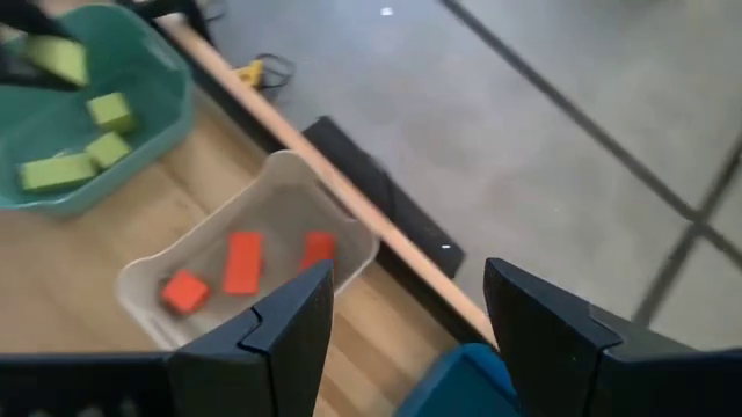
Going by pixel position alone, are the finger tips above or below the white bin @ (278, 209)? Below.
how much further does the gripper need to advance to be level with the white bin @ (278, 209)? 30.3 cm.
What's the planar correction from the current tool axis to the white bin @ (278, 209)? Left by 12.4 cm, down by 9.3 cm.
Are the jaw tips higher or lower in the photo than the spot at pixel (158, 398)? Higher.
